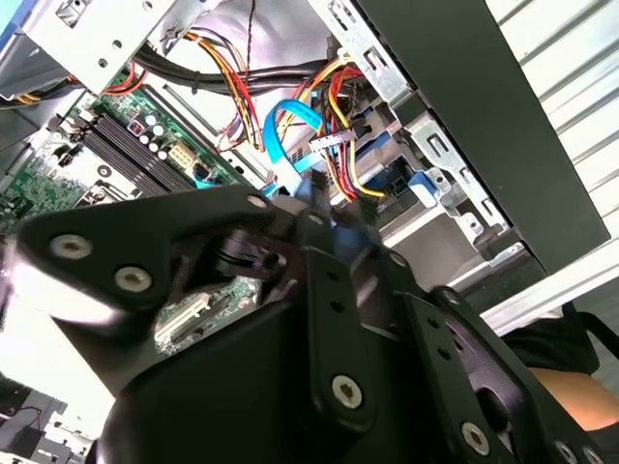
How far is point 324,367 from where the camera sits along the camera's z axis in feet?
0.22

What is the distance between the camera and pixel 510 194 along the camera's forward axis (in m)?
0.18

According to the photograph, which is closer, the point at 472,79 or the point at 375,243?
the point at 375,243

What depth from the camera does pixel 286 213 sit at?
4.59 inches

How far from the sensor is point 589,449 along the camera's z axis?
0.08 metres

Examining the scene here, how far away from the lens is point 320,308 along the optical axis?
80 mm

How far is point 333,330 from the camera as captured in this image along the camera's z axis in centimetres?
7.6

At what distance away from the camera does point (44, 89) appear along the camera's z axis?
0.963 ft

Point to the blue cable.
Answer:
(277, 146)

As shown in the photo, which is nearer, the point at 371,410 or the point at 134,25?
the point at 371,410

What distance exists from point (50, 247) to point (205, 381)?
0.112ft

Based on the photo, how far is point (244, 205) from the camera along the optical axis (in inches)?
4.10

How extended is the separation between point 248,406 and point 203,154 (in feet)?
0.98

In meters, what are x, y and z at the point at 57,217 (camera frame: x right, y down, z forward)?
(-0.046, -0.002, 0.069)

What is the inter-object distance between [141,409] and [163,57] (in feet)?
0.82

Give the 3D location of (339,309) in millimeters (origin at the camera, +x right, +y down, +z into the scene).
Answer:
(7, 18, 84)

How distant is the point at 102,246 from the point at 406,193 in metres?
0.16

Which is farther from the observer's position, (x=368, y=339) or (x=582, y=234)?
(x=582, y=234)
